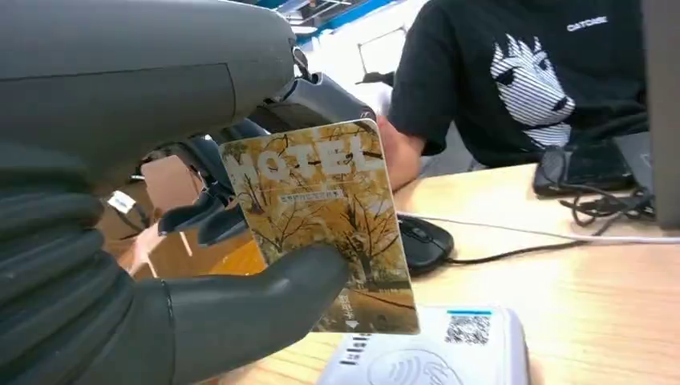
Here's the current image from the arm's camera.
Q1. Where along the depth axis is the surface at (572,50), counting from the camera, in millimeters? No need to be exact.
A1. 563 mm from the camera.

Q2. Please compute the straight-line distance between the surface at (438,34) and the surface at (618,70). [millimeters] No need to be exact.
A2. About 302 mm.

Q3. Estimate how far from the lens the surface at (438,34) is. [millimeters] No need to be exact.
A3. Maybe 576 mm.

